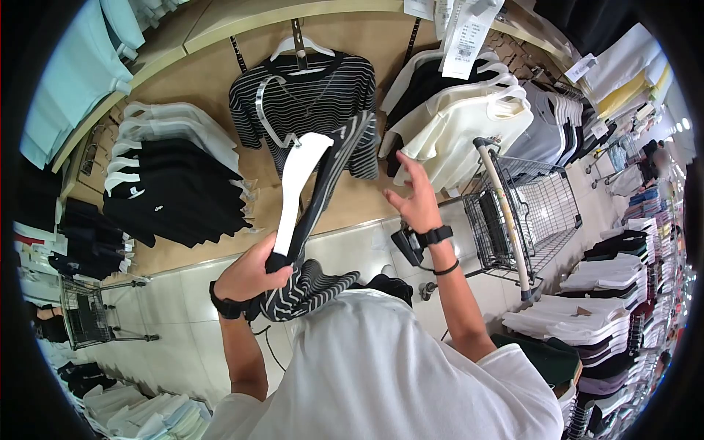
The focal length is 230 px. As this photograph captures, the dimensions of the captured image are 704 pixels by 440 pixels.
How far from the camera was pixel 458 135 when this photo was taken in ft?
2.152

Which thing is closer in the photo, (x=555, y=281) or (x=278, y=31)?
(x=278, y=31)

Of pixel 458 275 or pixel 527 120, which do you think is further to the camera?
pixel 527 120

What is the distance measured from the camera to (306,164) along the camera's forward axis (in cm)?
27.5

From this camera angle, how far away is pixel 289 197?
279 mm

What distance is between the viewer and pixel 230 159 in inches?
28.52

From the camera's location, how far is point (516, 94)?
1.549 ft

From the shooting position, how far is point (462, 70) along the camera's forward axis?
298 millimetres

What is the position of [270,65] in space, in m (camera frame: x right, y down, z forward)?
(-0.245, -0.420, 0.496)

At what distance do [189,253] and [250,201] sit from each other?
65.0cm

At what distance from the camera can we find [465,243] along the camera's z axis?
146.9 centimetres

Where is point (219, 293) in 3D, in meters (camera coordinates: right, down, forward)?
(-0.191, 0.108, 0.257)

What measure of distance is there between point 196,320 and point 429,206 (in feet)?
5.377

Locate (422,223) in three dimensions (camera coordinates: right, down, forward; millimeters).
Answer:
(105, 14, 360)

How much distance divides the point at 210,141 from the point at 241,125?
0.129 metres

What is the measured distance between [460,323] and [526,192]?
1.155 meters

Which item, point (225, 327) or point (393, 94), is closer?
point (225, 327)

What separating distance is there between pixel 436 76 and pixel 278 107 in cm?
52.8

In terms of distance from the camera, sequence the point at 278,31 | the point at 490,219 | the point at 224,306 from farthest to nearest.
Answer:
the point at 490,219 → the point at 278,31 → the point at 224,306

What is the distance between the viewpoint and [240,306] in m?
0.271

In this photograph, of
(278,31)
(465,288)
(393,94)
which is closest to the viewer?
(465,288)

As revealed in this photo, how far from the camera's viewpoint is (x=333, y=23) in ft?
1.632

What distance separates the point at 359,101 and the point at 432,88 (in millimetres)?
264
